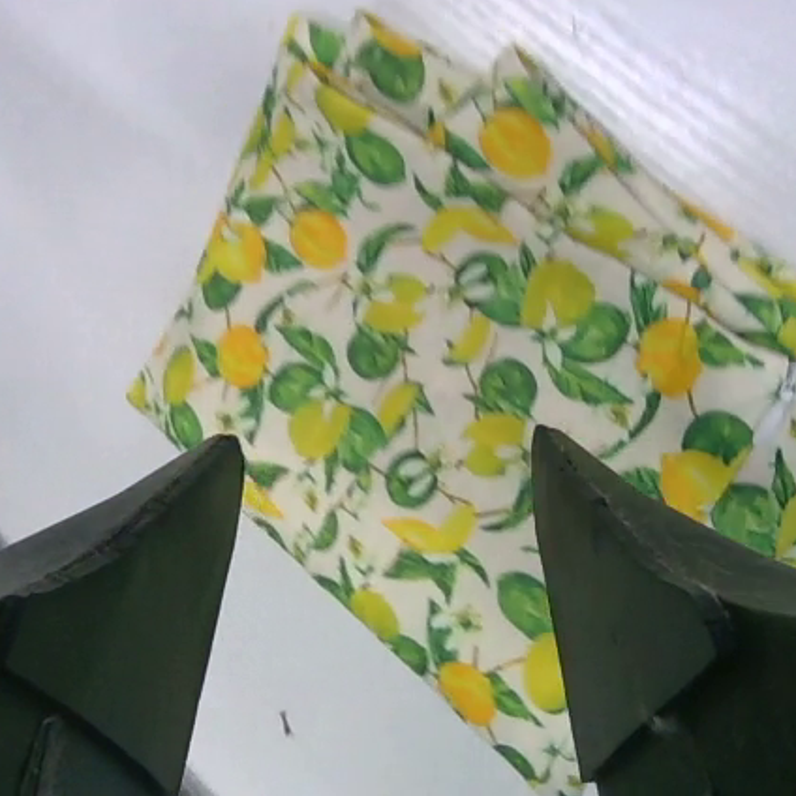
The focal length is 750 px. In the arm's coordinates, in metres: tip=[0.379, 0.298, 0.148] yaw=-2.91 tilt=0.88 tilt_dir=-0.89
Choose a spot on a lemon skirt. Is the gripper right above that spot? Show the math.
Lemon skirt: at (442, 271)
Where the gripper would land: (537, 382)
Offset right in the picture ≈ -0.032 m
Offset up in the picture ≈ 0.035 m
Picture right, in the arm's axes = (cos(yaw), sin(yaw)) = (cos(-2.91), sin(-2.91)) = (-0.973, -0.230)
Picture up, in the arm's axes = (-sin(yaw), cos(yaw)) = (0.230, -0.973)
Move = offset right × picture right + offset up × picture up = -0.032 × (-0.973, -0.230) + 0.035 × (0.230, -0.973) = (0.039, -0.027) m
Target = tip + move = (0.379, 0.298) + (0.039, -0.027) = (0.418, 0.271) m
Length of the move = √(0.039² + (-0.027)²) = 0.047 m
Lined up (within 0.02 m)? 0.047 ≥ 0.02, so no
